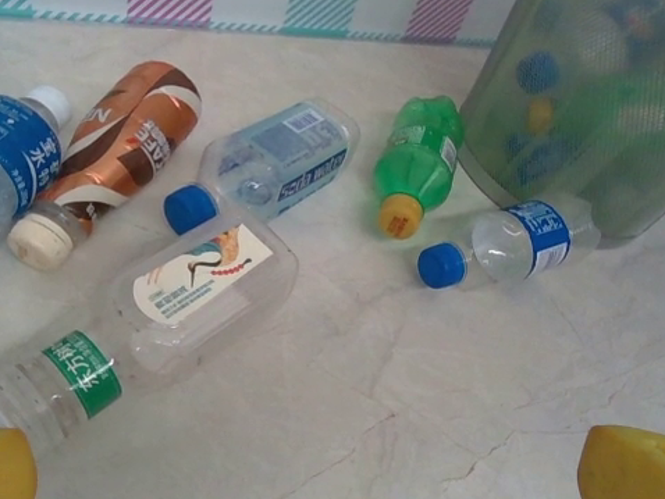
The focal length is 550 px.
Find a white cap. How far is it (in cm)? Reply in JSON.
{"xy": [38, 241], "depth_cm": 30.1}
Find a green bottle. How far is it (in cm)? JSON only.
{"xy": [418, 161], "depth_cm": 40.6}
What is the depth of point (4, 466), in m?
0.085
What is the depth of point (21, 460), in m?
0.090
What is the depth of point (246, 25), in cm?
60.7
